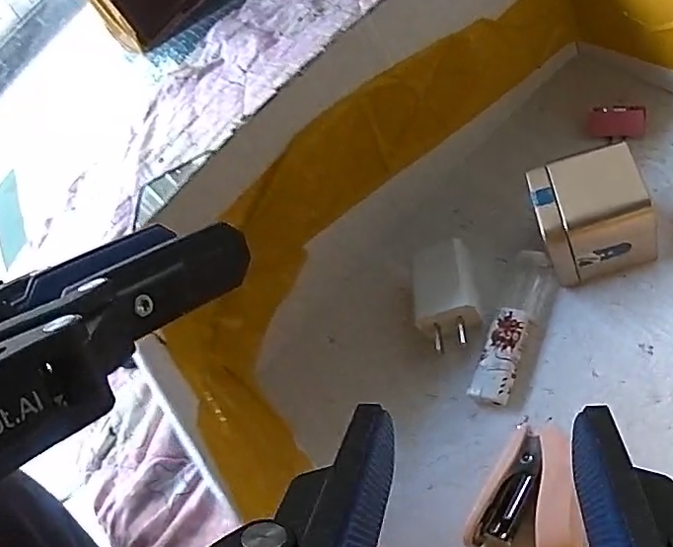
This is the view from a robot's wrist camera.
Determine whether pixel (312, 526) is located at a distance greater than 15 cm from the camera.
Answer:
nope
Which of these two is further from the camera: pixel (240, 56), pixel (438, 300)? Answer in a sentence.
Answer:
Comparing pixel (438, 300) and pixel (240, 56), the more distant object is pixel (240, 56).
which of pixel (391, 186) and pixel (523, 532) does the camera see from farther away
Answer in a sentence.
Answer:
Ranking pixel (391, 186) and pixel (523, 532) by depth, the farther comes out as pixel (391, 186).
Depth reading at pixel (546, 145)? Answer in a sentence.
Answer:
From the look of it, pixel (546, 145) is 33.1 cm from the camera.
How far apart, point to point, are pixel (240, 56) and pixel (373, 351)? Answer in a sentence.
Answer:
The Euclidean distance from pixel (240, 56) to pixel (373, 351) measures 36.5 cm.
